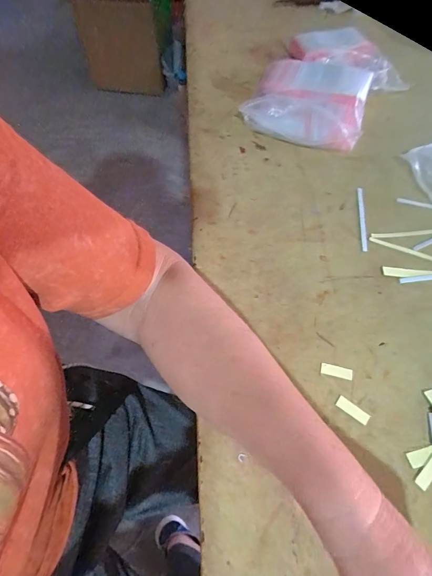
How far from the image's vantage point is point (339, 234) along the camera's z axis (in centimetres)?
38.1

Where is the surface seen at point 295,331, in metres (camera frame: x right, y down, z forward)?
(0.076, 0.042, 0.326)

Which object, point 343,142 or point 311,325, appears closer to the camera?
point 311,325

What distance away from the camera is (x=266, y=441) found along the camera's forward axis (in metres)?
0.21

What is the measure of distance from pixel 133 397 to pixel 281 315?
0.823ft

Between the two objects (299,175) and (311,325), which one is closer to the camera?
(311,325)

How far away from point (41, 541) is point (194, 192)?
0.39m

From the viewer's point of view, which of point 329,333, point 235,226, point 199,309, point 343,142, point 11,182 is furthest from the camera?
point 343,142

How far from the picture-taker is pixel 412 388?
0.30 metres

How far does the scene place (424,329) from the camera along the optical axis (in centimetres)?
32.6

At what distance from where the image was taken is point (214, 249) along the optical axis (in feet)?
1.22

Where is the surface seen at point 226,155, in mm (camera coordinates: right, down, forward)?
(13, -174, 441)

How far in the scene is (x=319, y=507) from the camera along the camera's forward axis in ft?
0.58

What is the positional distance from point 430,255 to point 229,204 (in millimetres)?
229

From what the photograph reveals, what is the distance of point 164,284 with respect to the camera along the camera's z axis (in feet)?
0.90

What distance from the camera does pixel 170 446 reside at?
461 millimetres

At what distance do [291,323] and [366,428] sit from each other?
0.11m

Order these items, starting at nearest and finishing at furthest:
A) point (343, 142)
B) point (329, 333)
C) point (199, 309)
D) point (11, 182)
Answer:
point (11, 182) < point (199, 309) < point (329, 333) < point (343, 142)

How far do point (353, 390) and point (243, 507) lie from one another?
133 mm

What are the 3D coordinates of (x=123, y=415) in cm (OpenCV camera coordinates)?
(-11.9, 16.6, 43.6)

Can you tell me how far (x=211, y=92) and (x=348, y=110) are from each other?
19.8cm

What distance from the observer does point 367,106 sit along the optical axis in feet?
1.55
